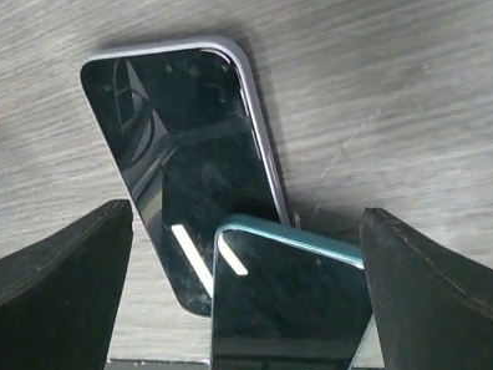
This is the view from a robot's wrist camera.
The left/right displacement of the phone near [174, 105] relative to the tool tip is 2.7 cm left.
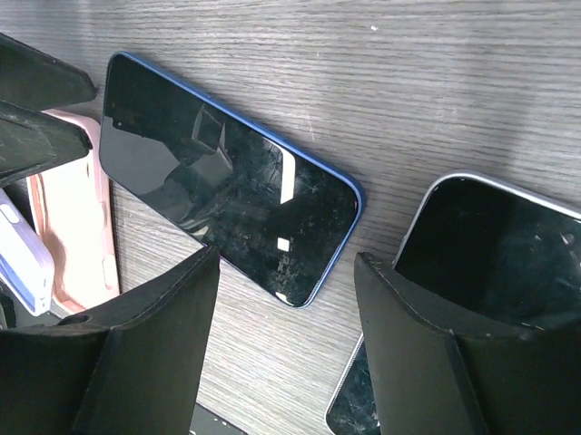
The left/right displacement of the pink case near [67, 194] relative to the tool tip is 15.1 cm left.
